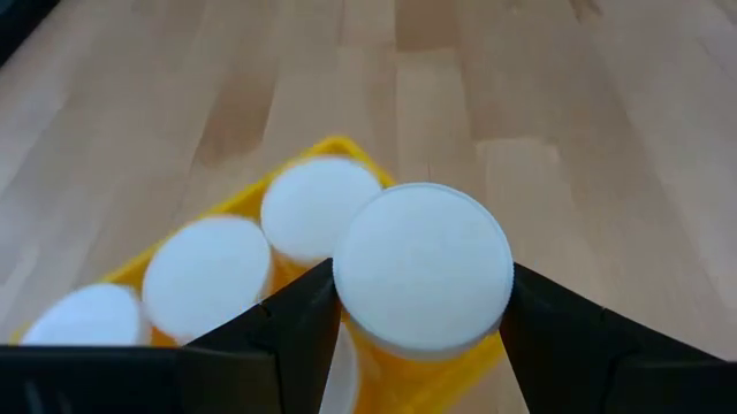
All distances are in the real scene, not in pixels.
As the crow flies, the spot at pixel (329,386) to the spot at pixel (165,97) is 29 cm.
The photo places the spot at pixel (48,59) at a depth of 35 cm.
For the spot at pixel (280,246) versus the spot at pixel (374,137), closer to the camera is the spot at pixel (280,246).
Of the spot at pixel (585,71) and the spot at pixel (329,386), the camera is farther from the spot at pixel (585,71).
